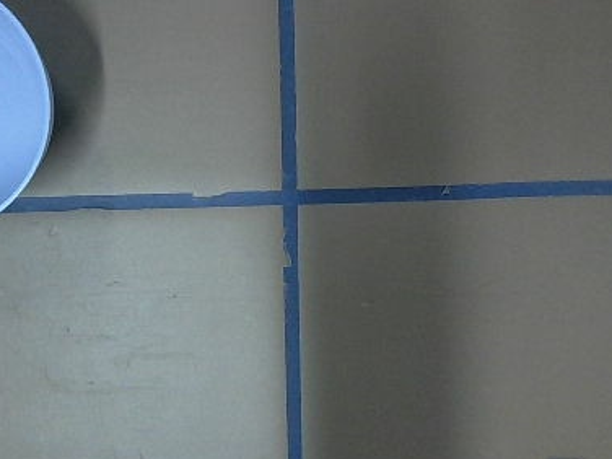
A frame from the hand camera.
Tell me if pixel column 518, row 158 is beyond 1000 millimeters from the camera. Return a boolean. false
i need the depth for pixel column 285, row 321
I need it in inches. 19.8 inches
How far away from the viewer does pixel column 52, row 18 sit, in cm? 46.5 centimeters
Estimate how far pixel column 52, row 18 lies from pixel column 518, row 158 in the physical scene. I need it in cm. 31.2 centimeters
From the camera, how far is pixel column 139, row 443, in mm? 510 millimeters
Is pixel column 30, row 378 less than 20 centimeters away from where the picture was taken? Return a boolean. false
